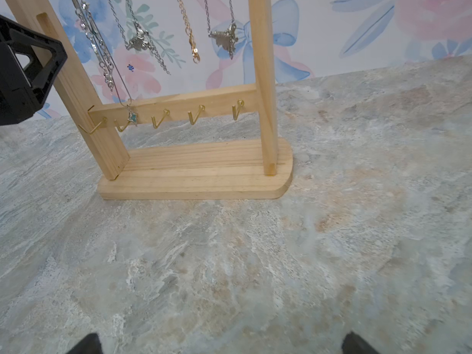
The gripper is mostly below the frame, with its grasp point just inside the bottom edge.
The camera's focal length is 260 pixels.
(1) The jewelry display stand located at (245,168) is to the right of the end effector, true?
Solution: yes
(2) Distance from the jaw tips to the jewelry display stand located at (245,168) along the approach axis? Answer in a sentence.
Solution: The gripper's remaining advance to be level with the jewelry display stand located at (245,168) is 9 in.
